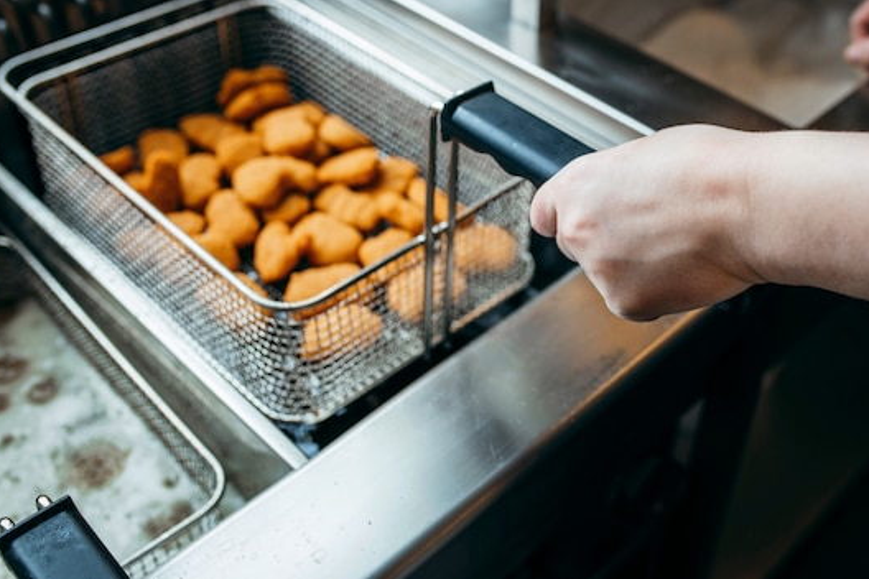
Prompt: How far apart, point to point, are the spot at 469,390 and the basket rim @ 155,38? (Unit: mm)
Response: approx. 326 millimeters

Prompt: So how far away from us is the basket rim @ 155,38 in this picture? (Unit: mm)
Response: approx. 961 millimeters

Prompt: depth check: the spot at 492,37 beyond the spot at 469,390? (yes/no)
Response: yes

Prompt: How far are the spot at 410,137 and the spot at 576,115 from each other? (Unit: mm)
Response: approx. 110 millimeters

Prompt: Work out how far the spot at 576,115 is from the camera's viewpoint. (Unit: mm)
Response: approx. 934 millimeters

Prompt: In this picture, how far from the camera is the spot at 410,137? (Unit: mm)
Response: approx. 969 millimeters

